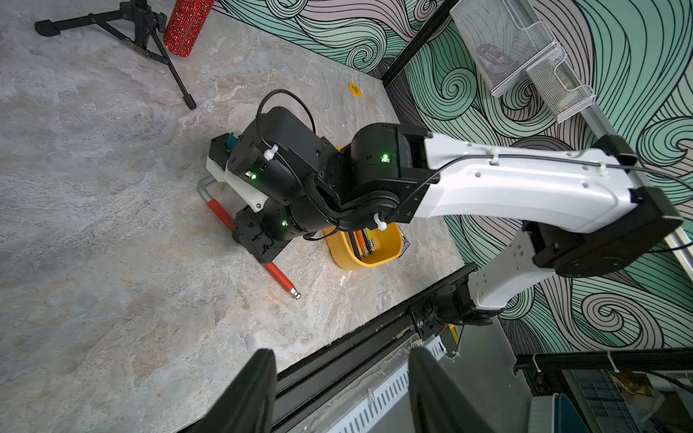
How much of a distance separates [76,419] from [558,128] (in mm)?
1019

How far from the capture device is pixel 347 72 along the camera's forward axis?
819mm

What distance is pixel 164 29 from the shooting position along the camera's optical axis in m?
0.381

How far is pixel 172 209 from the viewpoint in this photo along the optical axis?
0.346 metres

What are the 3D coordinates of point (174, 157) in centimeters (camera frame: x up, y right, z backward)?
(8.4, -26.6, -37.3)

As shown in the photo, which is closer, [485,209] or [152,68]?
[485,209]

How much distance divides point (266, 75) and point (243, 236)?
1.414 ft

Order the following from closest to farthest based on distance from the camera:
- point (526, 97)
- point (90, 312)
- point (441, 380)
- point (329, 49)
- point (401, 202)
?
point (441, 380) → point (401, 202) → point (90, 312) → point (526, 97) → point (329, 49)

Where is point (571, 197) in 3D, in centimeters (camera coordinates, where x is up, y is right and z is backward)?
(1.6, 20.0, -22.2)

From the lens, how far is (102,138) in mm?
326

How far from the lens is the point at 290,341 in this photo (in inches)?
14.74

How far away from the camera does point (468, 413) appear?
63 mm

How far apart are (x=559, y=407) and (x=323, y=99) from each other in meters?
1.031

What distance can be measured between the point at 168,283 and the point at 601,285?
0.921 metres

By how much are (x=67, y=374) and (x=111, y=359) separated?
32 mm

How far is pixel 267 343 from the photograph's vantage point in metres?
0.353

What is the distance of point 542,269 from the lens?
0.333m

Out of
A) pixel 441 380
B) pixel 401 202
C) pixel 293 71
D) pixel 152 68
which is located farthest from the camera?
pixel 293 71

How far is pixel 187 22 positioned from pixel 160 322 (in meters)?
0.398

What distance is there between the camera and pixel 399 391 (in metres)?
0.460

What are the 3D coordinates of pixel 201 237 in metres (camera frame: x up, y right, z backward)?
(-0.029, -0.213, -0.354)

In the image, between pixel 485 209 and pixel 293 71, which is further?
pixel 293 71

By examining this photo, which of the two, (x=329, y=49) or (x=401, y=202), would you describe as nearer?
(x=401, y=202)
